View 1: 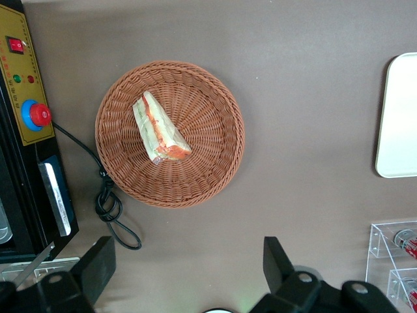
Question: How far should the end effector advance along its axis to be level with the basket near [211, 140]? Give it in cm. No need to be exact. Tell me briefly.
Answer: About 38 cm, forward only.

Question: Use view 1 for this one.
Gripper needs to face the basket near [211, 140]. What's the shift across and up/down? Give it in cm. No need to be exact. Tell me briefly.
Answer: Approximately 2 cm right and 3 cm up.

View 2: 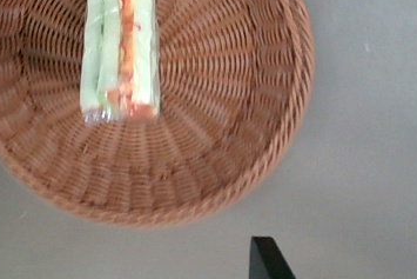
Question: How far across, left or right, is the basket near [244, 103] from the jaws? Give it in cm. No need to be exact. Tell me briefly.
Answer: Something like 10 cm right.

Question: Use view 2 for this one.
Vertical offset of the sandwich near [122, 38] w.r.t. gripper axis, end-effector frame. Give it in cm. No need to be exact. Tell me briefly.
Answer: Roughly 7 cm up.

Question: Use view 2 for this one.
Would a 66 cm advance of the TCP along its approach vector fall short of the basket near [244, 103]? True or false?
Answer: False

